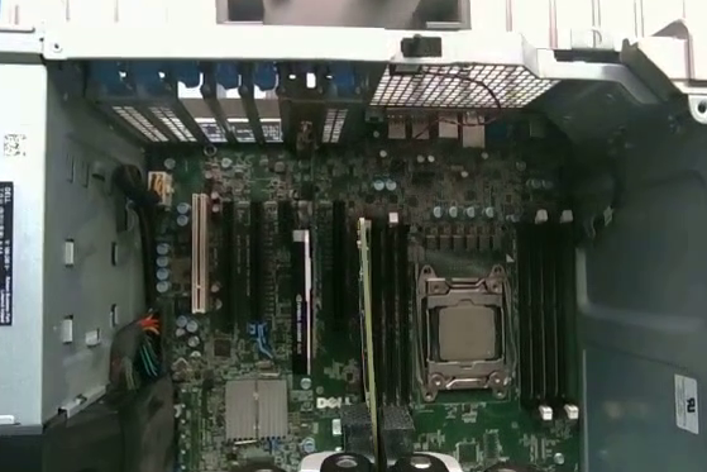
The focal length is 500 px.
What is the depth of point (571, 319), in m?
0.391
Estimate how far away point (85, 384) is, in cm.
26.3
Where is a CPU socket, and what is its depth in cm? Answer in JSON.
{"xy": [461, 311], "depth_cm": 37.8}
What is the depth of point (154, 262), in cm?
36.6
